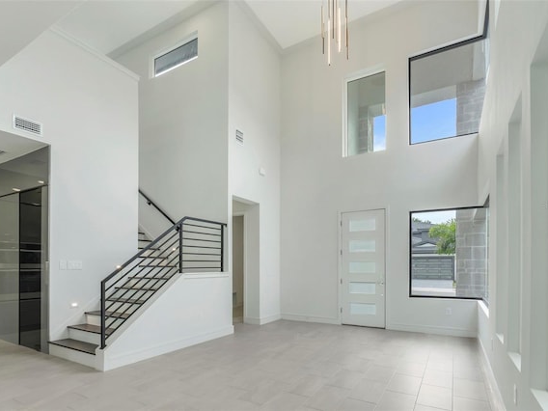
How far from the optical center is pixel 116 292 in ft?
17.1

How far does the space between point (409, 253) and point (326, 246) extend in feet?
5.15

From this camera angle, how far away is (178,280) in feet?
16.2

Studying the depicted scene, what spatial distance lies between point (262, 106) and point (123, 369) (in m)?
5.42

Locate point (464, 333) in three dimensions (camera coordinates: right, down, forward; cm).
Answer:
(308, 207, 571)

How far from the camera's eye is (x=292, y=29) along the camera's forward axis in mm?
7181

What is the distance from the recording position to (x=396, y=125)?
6.60 m

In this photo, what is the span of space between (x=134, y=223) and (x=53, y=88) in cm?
224

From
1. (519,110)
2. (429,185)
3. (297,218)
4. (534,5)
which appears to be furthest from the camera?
(297,218)

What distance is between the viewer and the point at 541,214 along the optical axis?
1.91m

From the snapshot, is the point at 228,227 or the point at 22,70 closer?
the point at 22,70

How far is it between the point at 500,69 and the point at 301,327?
502 centimetres

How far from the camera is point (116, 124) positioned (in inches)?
216

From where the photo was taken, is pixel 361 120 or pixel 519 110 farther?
pixel 361 120

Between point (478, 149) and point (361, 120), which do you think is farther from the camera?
point (361, 120)

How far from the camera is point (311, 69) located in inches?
297

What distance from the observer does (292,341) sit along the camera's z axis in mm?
5436

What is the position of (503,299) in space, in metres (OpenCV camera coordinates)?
(2.13, 0.87, 3.28)

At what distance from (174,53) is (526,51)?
22.3 feet

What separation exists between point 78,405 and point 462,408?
3.37m

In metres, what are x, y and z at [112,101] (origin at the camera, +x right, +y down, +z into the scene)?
(-2.54, -1.63, 5.43)

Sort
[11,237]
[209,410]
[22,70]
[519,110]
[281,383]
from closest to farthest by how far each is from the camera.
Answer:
1. [519,110]
2. [209,410]
3. [281,383]
4. [22,70]
5. [11,237]

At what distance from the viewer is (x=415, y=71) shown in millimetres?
6597
